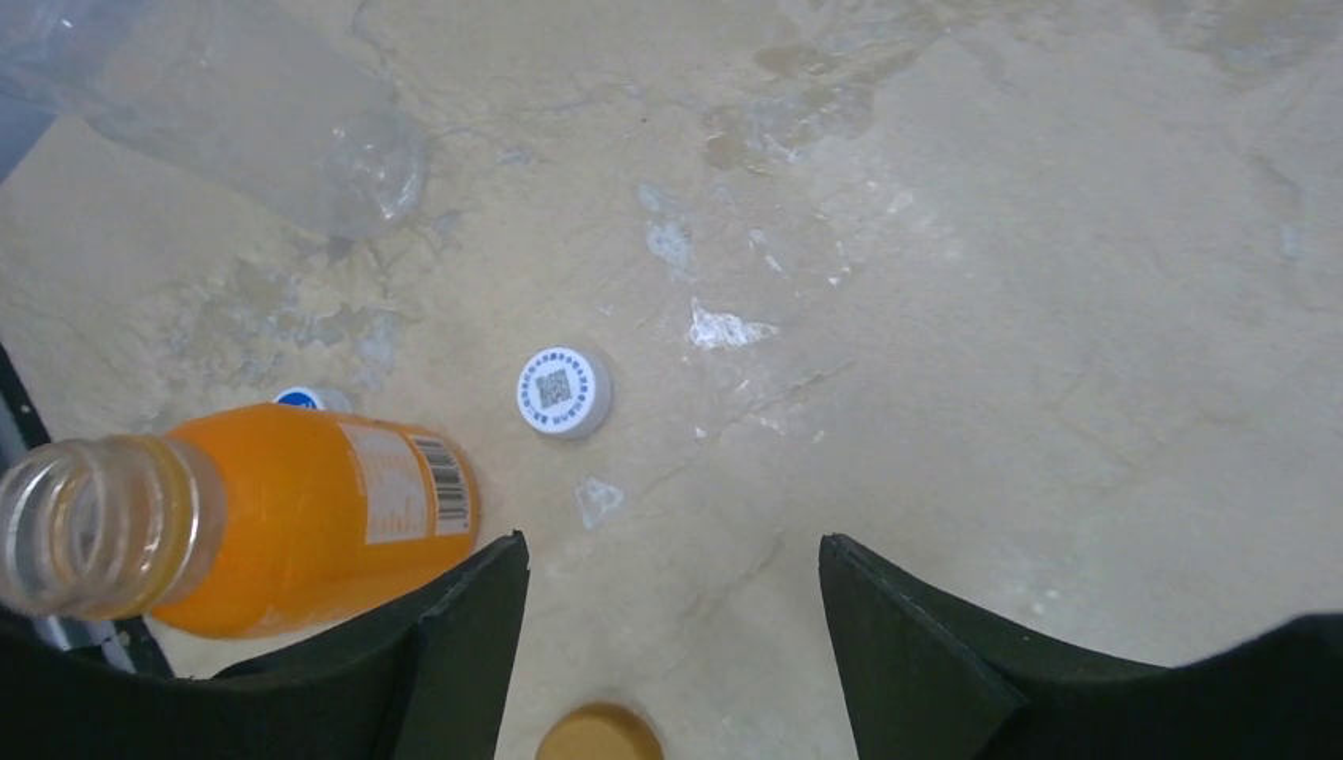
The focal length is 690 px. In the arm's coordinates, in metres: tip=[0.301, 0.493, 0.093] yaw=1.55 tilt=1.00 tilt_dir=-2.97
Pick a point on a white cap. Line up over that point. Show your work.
White cap: at (561, 380)
Spot straight below the gripper: (740, 555)
Error right in the picture ≈ -0.055 m
Error up in the picture ≈ 0.056 m
Picture right, in the arm's axes = (cos(yaw), sin(yaw)) = (cos(1.55), sin(1.55)) = (0.021, 1.000)
Picture up, in the arm's axes = (-sin(yaw), cos(yaw)) = (-1.000, 0.021)
Move = error right × picture right + error up × picture up = -0.055 × (0.021, 1.000) + 0.056 × (-1.000, 0.021) = (-0.057, -0.054) m
New position = tip + move = (0.301, 0.493) + (-0.057, -0.054) = (0.244, 0.439) m
Distance to move = √((-0.057)² + (-0.054)²) = 0.079 m
Lined up before moving (within 0.02 m)? 0.079 ≥ 0.02, so no
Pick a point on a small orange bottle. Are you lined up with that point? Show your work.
Small orange bottle: at (254, 523)
Spot straight below the gripper: (740, 555)
Error right in the picture ≈ -0.100 m
Error up in the picture ≈ 0.008 m
Picture right, in the arm's axes = (cos(yaw), sin(yaw)) = (cos(1.55), sin(1.55)) = (0.021, 1.000)
Picture up, in the arm's axes = (-sin(yaw), cos(yaw)) = (-1.000, 0.021)
Move = error right × picture right + error up × picture up = -0.100 × (0.021, 1.000) + 0.008 × (-1.000, 0.021) = (-0.010, -0.100) m
New position = tip + move = (0.301, 0.493) + (-0.010, -0.100) = (0.291, 0.393) m
Distance to move = √((-0.010)² + (-0.100)²) = 0.100 m
Lined up (within 0.02 m)? 0.100 ≥ 0.02, so no
